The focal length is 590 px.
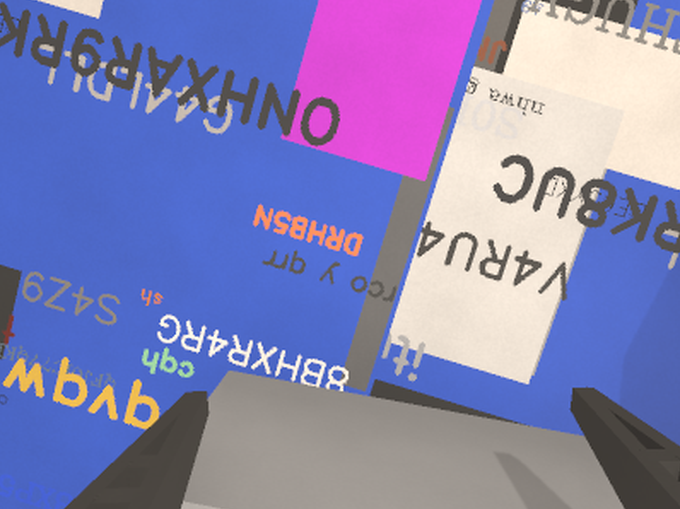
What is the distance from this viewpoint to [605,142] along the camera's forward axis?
0.150m

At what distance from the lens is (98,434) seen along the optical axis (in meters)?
0.169

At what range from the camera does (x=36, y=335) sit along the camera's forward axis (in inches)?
6.54

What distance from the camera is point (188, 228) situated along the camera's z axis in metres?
0.159

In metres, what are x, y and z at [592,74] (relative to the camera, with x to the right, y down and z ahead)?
(0.064, -0.046, 0.148)

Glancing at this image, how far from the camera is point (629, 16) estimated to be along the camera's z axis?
0.145 meters

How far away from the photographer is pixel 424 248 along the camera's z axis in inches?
6.15

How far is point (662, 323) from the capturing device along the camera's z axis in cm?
15.5

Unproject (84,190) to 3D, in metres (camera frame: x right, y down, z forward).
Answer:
(-0.070, -0.018, 0.160)

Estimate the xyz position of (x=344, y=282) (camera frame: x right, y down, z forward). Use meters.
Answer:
(0.001, 0.008, 0.159)

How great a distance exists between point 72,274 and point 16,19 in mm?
69

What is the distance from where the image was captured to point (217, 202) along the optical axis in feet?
0.518

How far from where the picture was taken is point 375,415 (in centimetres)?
15.0
